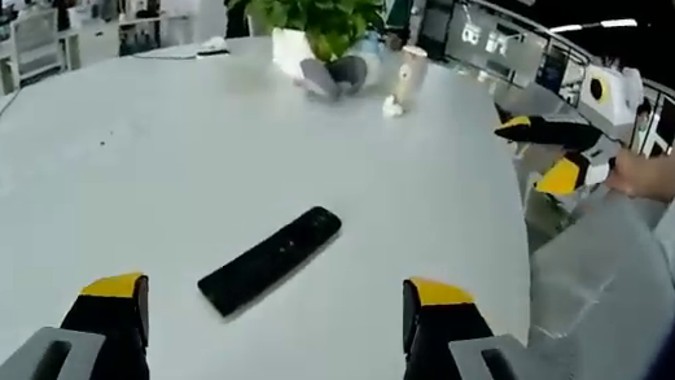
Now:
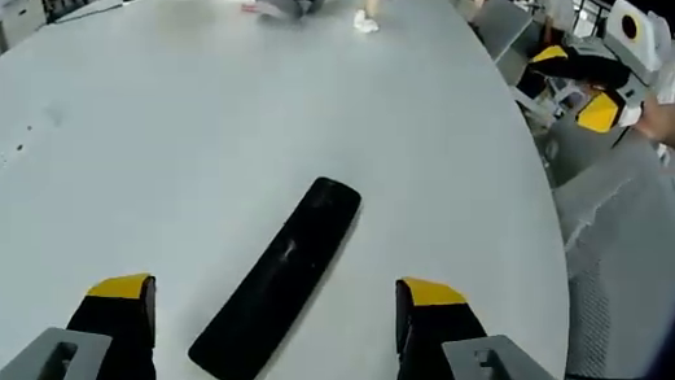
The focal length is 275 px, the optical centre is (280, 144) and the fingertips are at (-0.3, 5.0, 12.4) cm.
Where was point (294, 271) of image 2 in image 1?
[284, 257]
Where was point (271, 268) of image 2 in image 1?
[268, 252]
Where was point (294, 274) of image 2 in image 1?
[284, 259]
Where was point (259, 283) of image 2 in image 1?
[257, 258]
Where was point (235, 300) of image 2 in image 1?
[239, 263]
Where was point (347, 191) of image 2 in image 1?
[334, 218]
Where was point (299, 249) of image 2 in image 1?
[295, 246]
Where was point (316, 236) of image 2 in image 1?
[304, 239]
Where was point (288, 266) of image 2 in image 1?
[280, 252]
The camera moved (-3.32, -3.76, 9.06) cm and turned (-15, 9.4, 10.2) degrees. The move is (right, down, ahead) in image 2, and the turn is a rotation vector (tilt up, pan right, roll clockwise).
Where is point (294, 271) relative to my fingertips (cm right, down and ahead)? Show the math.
In image 1: (284, 257)
Lens distortion: small
Without the rotation = (284, 257) rotated by (15, -9.4, -10.2) degrees = (252, 182)
Parallax in y = 182 - 271 = -89 px
Pixels from centre = 182 - 144 = 38 px
Depth = (focal length * move down - pixels from centre * move ahead) / parallax = (275 * (-3.76) - 38 * 9.06) / (-89) = (-1034 - 344.28) / (-89) = -1378.28 / (-89) = 15.5 cm
Right of the camera: about 0.9 cm
Down from the camera: about 7.8 cm
From the fingertips = (right, down, depth) - fingertips = (0.9, 7.8, 15.5) - (-0.3, 5.0, 12.4) = (1.2, 2.8, 3.1) cm
If I closed now, would that point be between the fingertips? no
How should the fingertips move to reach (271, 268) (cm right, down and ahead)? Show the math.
In image 1: (268, 252)
Lens distortion: small
Without the rotation = (268, 252) rotated by (15, -9.4, -10.2) degrees = (237, 181)
Parallax in y = 181 - 268 = -87 px
Pixels from centre = 181 - 144 = 37 px
Depth = (focal length * move down - pixels from centre * move ahead) / parallax = (275 * (-3.76) - 37 * 9.06) / (-87) = (-1034 - 335.22) / (-87) = -1369.22 / (-87) = 15.7 cm
Right of the camera: about -0.5 cm
Down from the camera: about 7.5 cm
From the fingertips = (right, down, depth) - fingertips = (-0.5, 7.5, 15.7) - (-0.3, 5.0, 12.4) = (-0.2, 2.5, 3.3) cm
If I closed now, would that point be between the fingertips? no
